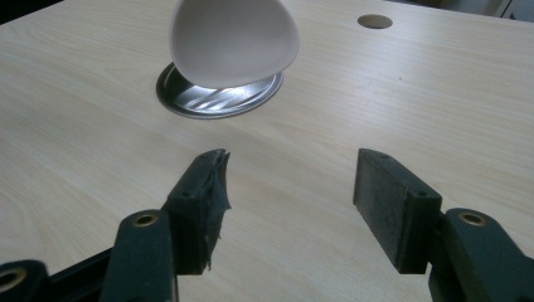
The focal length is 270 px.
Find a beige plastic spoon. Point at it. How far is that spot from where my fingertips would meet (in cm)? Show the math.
Where the fingertips would meet: at (288, 171), depth ≈ 11.2 cm
Beige plastic spoon: at (234, 39), depth ≈ 18.4 cm
Ahead = object depth − fingertip depth = 18.4 − 11.2 = 7.2 cm
Right of the fingertips ≈ -3.0 cm
Down from the fingertips ≈ -8.4 cm
Distance = √(ahead² + right² + down²) = √(7.2² + (-3.0)² + (-8.4)²) = 11.5 cm
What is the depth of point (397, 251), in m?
0.076
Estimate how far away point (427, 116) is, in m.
0.269
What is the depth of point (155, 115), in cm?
29.3
